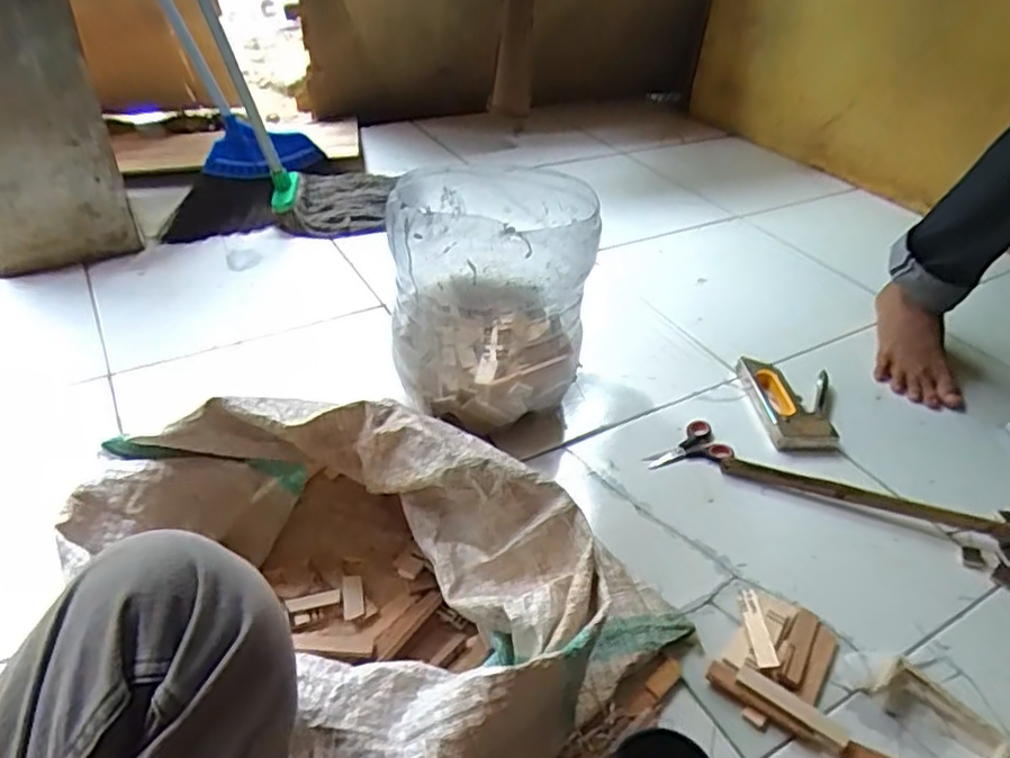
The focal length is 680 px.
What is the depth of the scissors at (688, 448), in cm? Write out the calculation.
Opposite edges: (645, 460), (734, 451)
Physical size parallel to the image plane ≈ 11.6 cm
Size in pixels = sqrt((734 - 645)^2 + (460 - 451)^2) = 89 px
Depth = focal length * physical size / size in pixels = 680 * 11.6 / 89 = 88.6 cm
